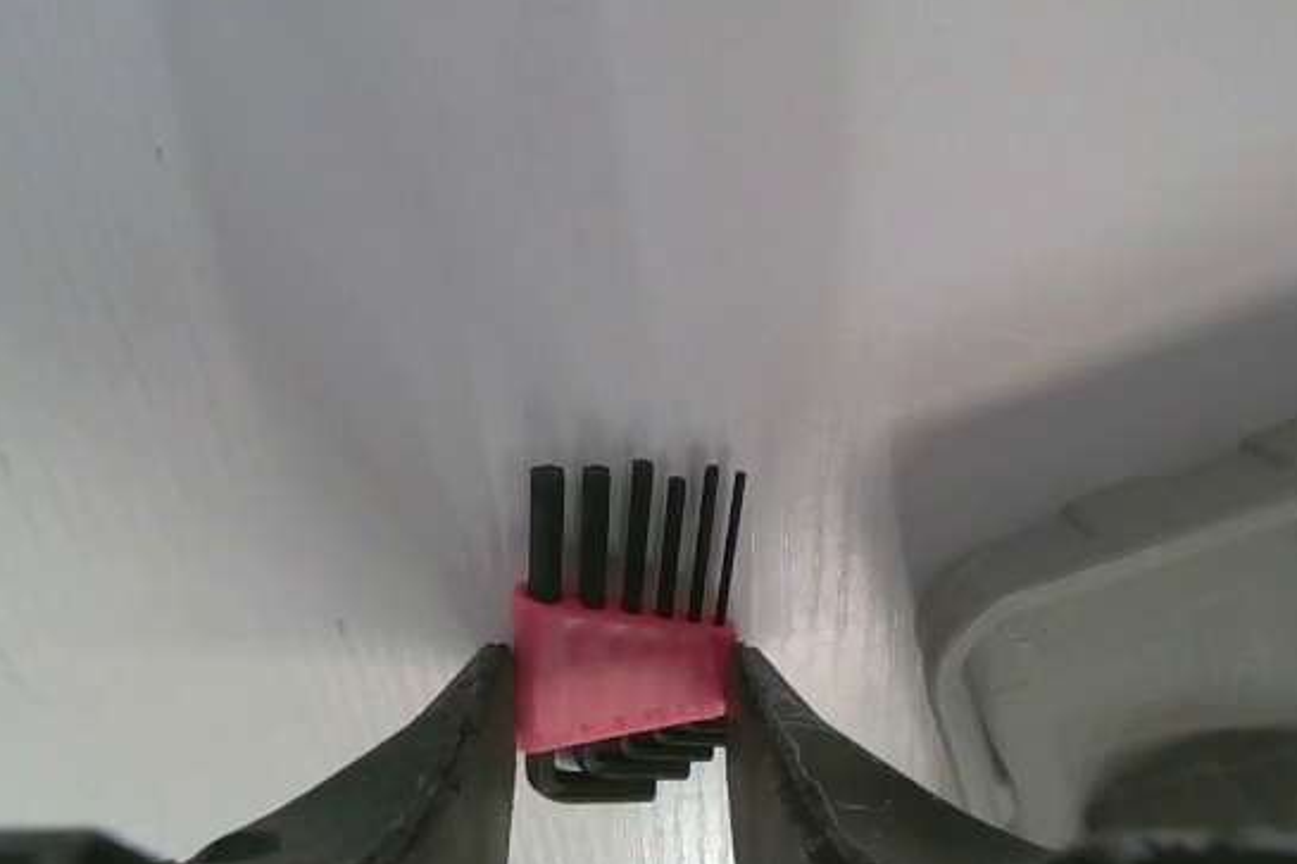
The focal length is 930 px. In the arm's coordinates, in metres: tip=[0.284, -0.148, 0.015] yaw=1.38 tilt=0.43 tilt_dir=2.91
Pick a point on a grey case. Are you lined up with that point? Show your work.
Grey case: at (1207, 598)
Going straight down, the gripper lands at: (621, 669)
Error right in the image ≈ 0.093 m
Error up in the image ≈ 0.011 m
Image right, in the arm's axes = (cos(yaw), sin(yaw)) = (cos(1.38), sin(1.38)) = (0.190, 0.982)
Image up, in the arm's axes = (-sin(yaw), cos(yaw)) = (-0.982, 0.190)
Move = error right * image right + error up * image up = 0.093 * (0.190, 0.982) + 0.011 * (-0.982, 0.190) = (0.007, 0.093) m
Target = tip + move = (0.284, -0.148) + (0.007, 0.093) = (0.291, -0.055) m
Length of the move = sqrt(0.007^2 + 0.093^2) = 0.093 m
Lined up (within 0.02 m)? 0.093 >= 0.02, so no
